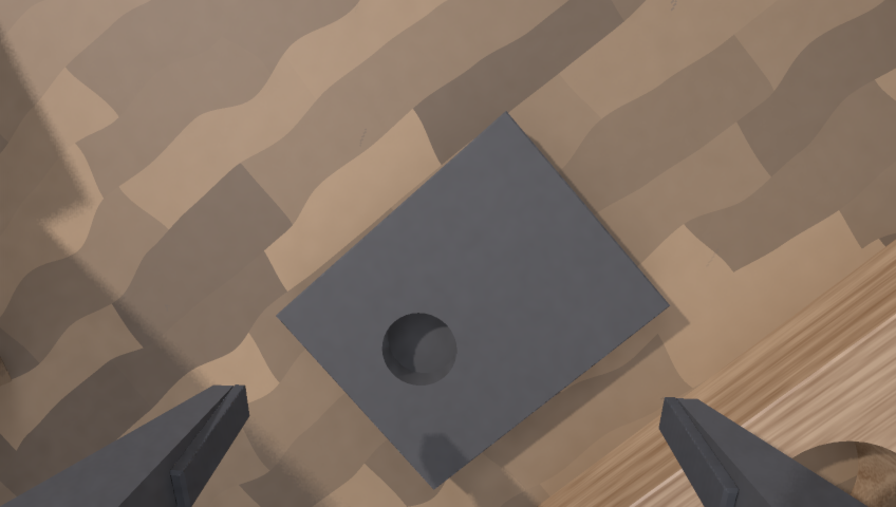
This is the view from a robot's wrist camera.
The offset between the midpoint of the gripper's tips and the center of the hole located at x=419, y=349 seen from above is 1.2 cm.
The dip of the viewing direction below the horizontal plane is 82 degrees.
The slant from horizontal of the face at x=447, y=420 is 0 degrees.
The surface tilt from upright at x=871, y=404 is 90 degrees.
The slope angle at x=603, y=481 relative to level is 90 degrees.
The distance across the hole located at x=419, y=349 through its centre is 2.1 cm.
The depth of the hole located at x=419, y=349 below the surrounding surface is 1.0 cm.
